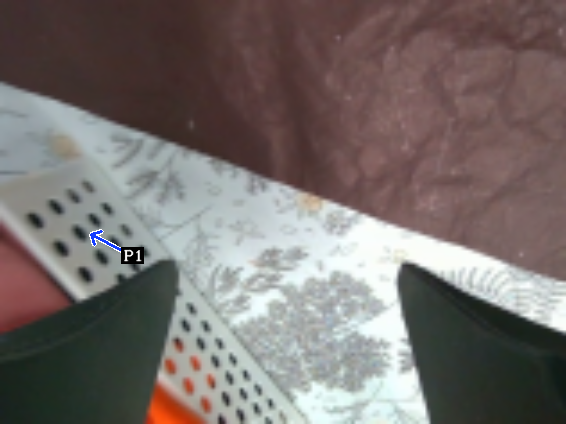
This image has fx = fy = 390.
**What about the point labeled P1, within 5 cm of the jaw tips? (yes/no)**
No

